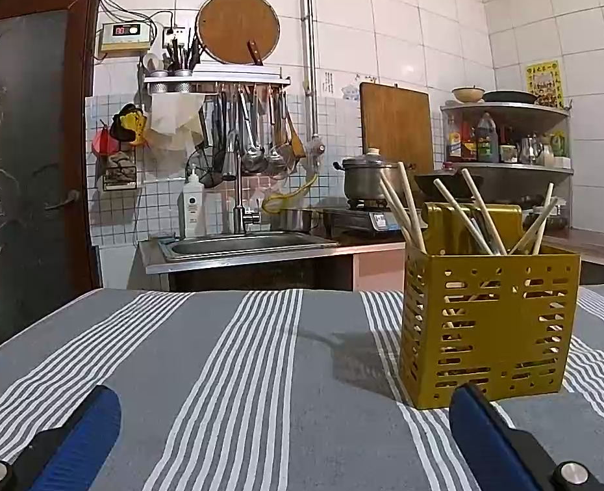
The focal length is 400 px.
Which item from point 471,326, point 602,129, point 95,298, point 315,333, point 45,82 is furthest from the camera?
point 602,129

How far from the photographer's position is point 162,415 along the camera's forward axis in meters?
0.28

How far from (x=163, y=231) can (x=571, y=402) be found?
1.48m

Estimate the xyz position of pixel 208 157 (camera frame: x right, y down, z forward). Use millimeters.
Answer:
(-360, -346, 1516)

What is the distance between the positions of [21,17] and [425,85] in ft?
6.52

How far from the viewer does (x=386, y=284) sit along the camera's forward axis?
4.315ft

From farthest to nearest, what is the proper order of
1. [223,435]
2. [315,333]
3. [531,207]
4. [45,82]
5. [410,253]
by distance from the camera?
[531,207] → [45,82] → [315,333] → [410,253] → [223,435]

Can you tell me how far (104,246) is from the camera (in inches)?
56.01

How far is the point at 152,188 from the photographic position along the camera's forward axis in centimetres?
147.5

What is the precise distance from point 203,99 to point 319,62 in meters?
0.61

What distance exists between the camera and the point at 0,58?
1154 millimetres

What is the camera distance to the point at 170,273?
989 millimetres

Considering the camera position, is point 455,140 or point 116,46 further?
point 455,140

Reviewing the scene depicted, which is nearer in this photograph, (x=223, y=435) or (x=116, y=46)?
(x=223, y=435)

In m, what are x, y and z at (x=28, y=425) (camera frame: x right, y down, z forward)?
(-0.217, 0.139, 0.240)

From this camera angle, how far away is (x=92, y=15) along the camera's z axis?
4.186 ft

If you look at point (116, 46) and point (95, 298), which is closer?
point (95, 298)

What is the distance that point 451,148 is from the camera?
2030mm

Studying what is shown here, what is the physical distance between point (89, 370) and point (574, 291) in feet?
1.52

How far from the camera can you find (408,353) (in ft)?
1.11

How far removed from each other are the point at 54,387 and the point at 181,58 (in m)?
1.44

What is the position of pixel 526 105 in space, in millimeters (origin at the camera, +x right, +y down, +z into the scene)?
(1150, -733, 1741)

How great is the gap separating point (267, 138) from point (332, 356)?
4.330ft
